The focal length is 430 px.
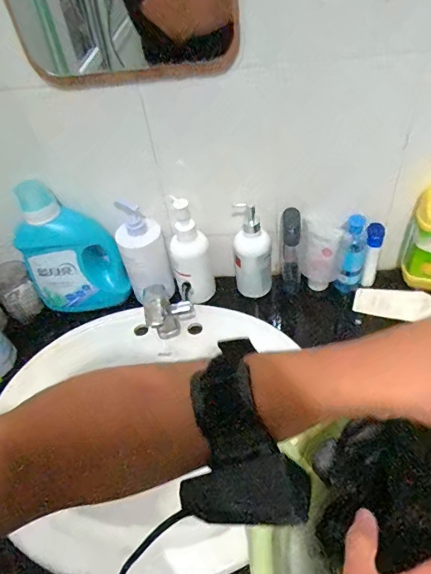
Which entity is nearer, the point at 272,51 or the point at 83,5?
the point at 272,51

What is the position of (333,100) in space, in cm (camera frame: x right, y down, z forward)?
(17.4, -27.5, 63.4)

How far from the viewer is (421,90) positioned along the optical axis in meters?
0.62

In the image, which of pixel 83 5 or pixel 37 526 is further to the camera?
pixel 83 5

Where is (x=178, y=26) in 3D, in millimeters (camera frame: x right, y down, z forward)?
(-89, -619, 1026)

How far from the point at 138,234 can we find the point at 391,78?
0.46m

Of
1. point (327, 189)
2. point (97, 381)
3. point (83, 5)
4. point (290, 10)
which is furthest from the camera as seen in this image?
point (83, 5)

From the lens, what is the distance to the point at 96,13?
1.54m

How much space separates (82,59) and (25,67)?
4.083ft

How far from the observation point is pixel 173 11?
3.169 ft

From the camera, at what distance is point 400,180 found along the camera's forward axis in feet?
2.35

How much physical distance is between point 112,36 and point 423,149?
4.799 feet

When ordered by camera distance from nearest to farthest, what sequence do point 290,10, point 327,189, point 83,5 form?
point 290,10 → point 327,189 → point 83,5

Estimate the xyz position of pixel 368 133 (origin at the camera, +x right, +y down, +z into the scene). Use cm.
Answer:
(23.7, -23.8, 66.6)

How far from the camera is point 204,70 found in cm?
59.3

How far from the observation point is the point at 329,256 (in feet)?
2.54

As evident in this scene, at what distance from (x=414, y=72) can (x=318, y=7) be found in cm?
17.2

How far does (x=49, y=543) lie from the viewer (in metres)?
0.59

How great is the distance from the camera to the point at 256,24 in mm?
548

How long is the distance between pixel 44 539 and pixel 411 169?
0.78m

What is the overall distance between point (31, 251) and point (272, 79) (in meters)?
0.53

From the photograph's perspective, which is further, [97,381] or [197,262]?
[197,262]

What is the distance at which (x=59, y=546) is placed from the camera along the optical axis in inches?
23.41
